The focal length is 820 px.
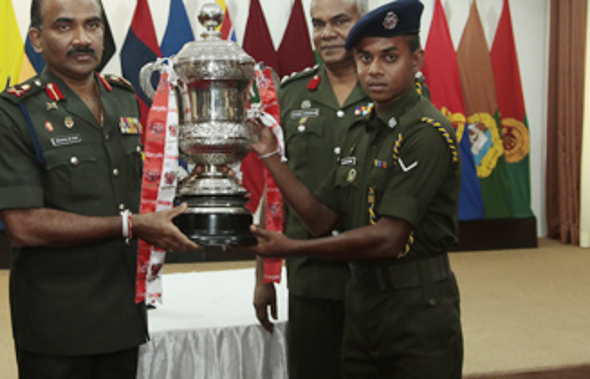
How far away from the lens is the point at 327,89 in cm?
246

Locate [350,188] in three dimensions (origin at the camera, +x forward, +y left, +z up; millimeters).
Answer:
(2137, -138, 4)

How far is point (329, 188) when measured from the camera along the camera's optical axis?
2.19 m

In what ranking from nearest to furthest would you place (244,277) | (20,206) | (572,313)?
(20,206), (244,277), (572,313)

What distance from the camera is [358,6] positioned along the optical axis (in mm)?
2347

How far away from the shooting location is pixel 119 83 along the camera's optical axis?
1927 millimetres

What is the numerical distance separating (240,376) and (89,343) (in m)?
0.67

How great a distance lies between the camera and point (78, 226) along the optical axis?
1666 millimetres

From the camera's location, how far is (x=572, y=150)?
6926 millimetres

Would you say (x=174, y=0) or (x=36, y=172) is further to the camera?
(x=174, y=0)

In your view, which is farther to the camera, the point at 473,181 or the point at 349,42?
the point at 473,181

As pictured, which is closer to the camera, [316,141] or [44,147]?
[44,147]

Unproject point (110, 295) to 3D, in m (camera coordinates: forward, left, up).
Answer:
(1.76, 0.40, -0.23)

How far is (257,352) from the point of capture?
2.33 metres

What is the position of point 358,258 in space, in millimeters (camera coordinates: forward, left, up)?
(1934, -139, -156)

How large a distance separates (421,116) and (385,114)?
4.1 inches

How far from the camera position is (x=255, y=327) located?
7.61 feet

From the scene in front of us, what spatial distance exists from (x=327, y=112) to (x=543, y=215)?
17.1 ft

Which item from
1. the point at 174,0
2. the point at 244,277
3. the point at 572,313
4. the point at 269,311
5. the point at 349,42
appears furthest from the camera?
the point at 174,0

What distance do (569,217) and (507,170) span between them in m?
0.69

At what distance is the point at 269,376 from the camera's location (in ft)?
7.72

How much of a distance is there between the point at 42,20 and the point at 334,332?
1091 mm

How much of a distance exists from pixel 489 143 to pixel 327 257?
4930 mm
